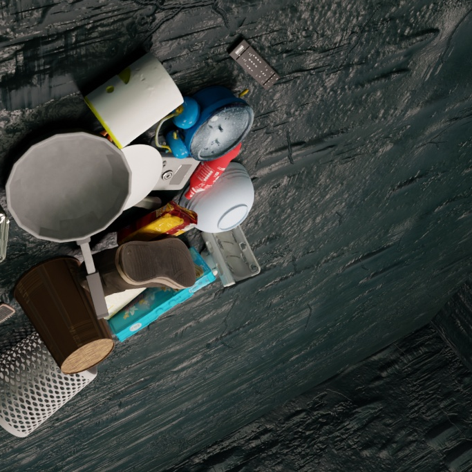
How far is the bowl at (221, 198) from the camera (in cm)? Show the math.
Edge pixels: (195, 226), (253, 186)
Physical size: about 13.1 cm
Size in the image = sqrt((253 - 195)^2 + (226 - 186)^2) = 70 px
Focal length: about 630 px
Depth = focal length * physical size / size in the image = 630 * 13.1 / 70 = 117.9 cm
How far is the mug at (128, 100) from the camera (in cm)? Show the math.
Edge pixels: (101, 124), (170, 75)
Physical size: about 11.1 cm
Size in the image = sqrt((170 - 101)^2 + (124 - 75)^2) = 85 px
Depth = focal length * physical size / size in the image = 630 * 11.1 / 85 = 82.3 cm
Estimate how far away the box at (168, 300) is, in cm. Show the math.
Edge pixels: (112, 333), (207, 262)
Physical size: about 24.2 cm
Size in the image = sqrt((207 - 112)^2 + (333 - 262)^2) = 119 px
Depth = focal length * physical size / size in the image = 630 * 24.2 / 119 = 128.1 cm
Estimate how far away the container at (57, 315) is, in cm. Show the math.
Edge pixels: (38, 263), (90, 367)
Physical size: about 20.2 cm
Size in the image = sqrt((90 - 38)^2 + (367 - 263)^2) = 116 px
Depth = focal length * physical size / size in the image = 630 * 20.2 / 116 = 109.7 cm
